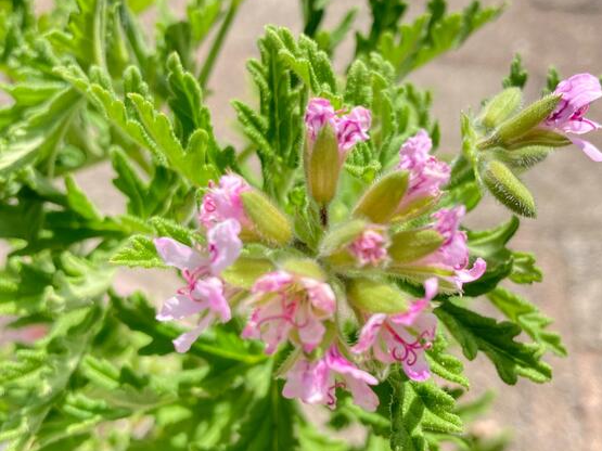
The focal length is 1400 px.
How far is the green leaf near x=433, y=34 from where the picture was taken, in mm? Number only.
271
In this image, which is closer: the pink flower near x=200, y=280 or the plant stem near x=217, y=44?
pink flower
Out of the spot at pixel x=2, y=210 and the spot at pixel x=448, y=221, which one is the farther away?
spot at pixel x=2, y=210
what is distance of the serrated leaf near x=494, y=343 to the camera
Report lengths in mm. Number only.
234
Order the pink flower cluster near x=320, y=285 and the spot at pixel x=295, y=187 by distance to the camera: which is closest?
pink flower cluster near x=320, y=285
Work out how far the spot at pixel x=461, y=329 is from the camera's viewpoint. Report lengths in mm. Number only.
232
